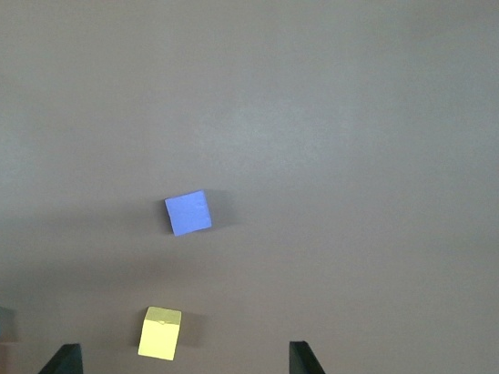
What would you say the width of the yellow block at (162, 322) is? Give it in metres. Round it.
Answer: approximately 0.06 metres
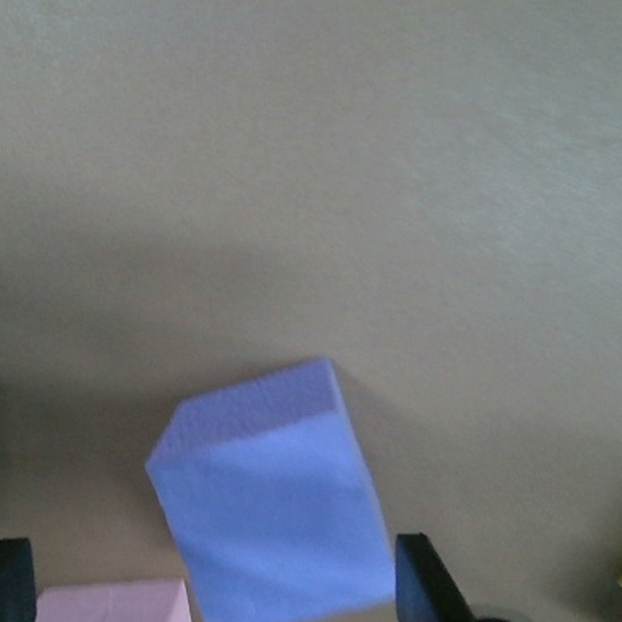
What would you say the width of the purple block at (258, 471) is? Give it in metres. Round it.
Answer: approximately 0.06 metres
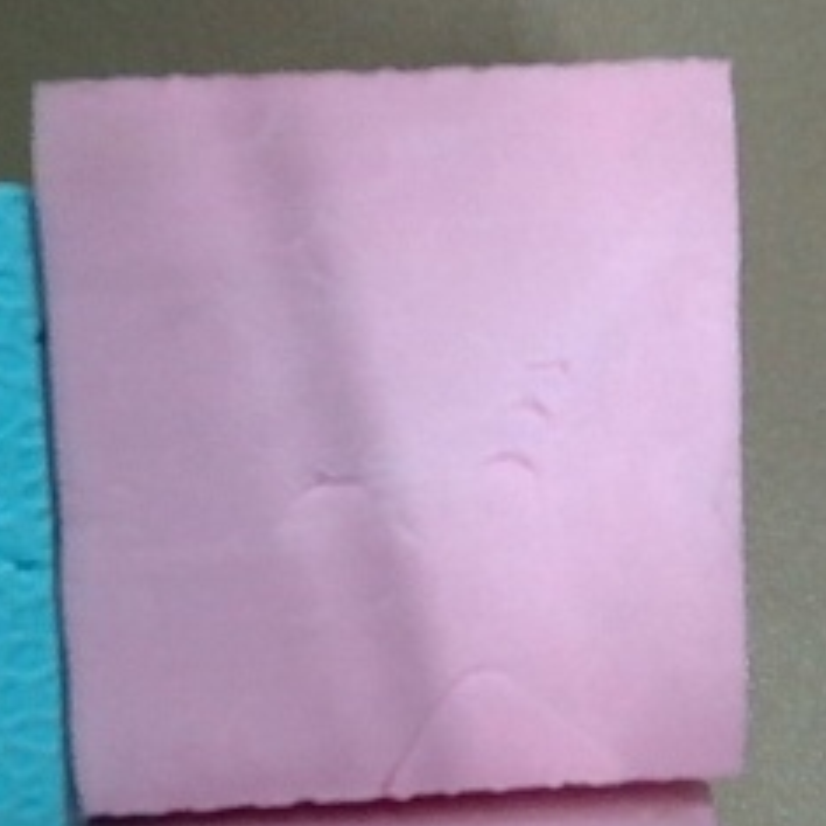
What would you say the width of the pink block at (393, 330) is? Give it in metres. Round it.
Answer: approximately 0.06 metres
